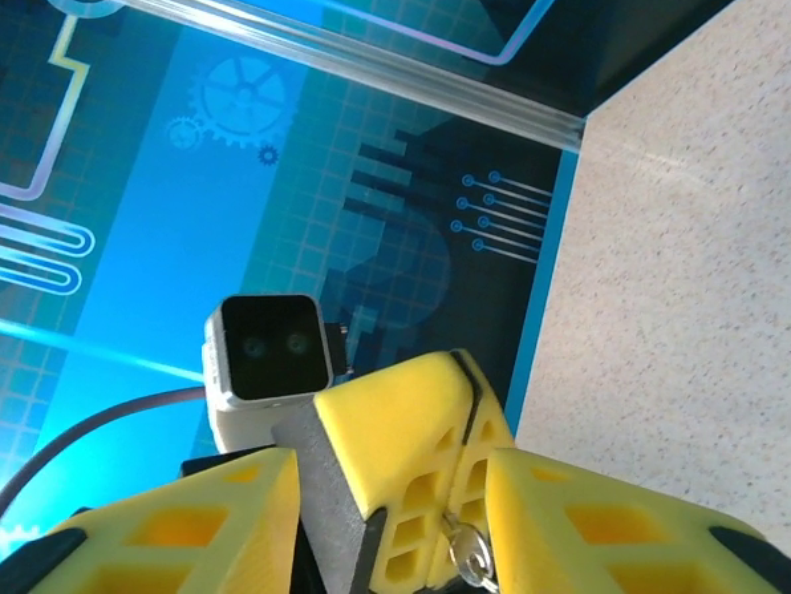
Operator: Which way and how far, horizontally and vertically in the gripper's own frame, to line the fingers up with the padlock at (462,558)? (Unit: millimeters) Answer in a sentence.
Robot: In the end effector's frame, pointing the fingers straight at the padlock at (462,558) calls for a shift of 18 mm to the right and 48 mm down.
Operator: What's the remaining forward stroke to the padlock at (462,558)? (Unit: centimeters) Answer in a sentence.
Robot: The remaining forward travel before the fingers are even with the padlock at (462,558) is 1.8 cm.
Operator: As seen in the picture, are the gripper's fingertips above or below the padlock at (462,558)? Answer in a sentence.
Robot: In the picture, the gripper's fingertips are above the padlock at (462,558).
